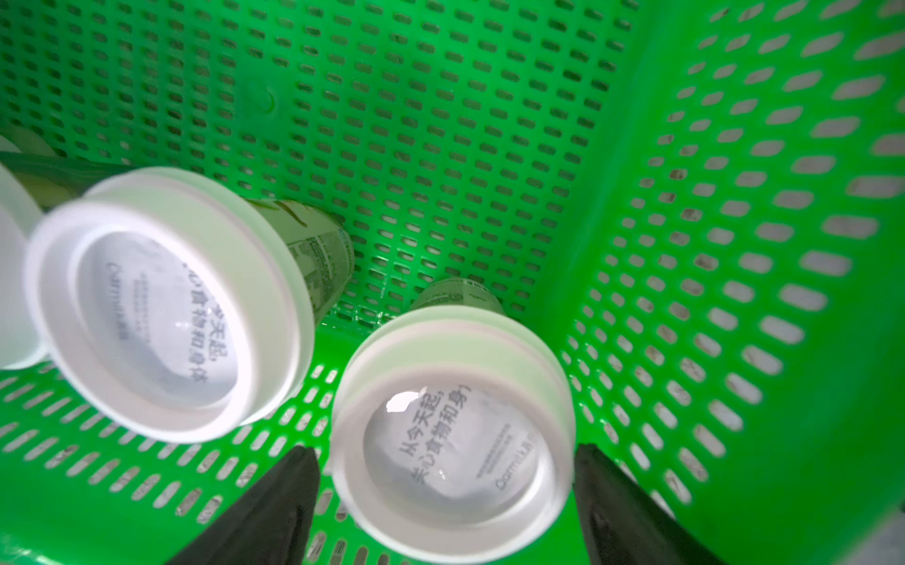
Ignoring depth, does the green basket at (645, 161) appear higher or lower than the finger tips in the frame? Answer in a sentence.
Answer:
In the frame, the green basket at (645, 161) appears higher than the finger tips.
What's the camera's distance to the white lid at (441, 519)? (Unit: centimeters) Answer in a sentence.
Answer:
That's 9.5 centimeters.
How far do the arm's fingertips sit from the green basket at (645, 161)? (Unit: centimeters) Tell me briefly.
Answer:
Estimated at 12.0 centimeters.
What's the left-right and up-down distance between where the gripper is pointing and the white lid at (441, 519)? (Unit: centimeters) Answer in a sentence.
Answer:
Go 0.2 centimeters left and 1.4 centimeters down.
